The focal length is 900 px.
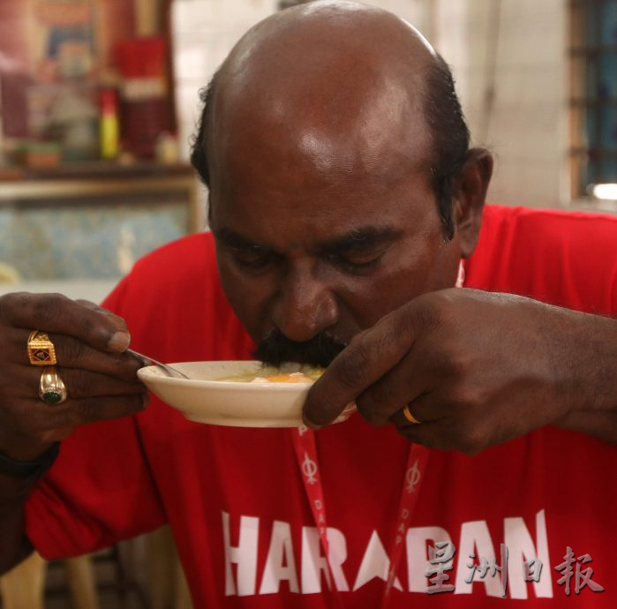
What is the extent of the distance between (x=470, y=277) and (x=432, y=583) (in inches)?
19.6

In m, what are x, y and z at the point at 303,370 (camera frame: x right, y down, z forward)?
(-0.01, 0.09, 1.25)

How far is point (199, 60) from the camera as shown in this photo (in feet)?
17.7

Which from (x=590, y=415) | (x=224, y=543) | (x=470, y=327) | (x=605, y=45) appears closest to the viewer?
(x=470, y=327)

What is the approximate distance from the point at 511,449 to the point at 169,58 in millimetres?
4496

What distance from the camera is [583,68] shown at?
16.4 feet

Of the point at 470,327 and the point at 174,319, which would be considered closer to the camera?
the point at 470,327

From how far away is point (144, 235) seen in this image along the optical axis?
519 centimetres

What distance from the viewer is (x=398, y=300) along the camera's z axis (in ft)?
4.26

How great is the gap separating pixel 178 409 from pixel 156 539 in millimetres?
1247

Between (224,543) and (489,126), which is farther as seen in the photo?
(489,126)

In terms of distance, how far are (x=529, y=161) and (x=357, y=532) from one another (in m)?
4.29

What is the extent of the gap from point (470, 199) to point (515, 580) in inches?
23.2

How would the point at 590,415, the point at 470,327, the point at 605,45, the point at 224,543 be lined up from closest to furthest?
the point at 470,327
the point at 590,415
the point at 224,543
the point at 605,45

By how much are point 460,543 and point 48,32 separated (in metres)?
4.81

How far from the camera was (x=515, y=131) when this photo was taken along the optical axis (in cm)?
545

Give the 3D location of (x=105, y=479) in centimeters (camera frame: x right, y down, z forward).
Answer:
(-35, 30, 156)

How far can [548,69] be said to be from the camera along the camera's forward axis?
5.08 m

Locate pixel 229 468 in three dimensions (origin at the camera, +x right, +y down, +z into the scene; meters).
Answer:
(-0.13, 0.27, 1.50)

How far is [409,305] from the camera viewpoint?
993 millimetres

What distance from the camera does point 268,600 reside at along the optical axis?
1.42 metres

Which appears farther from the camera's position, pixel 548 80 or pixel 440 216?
pixel 548 80

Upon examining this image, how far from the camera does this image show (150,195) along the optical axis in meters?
5.17
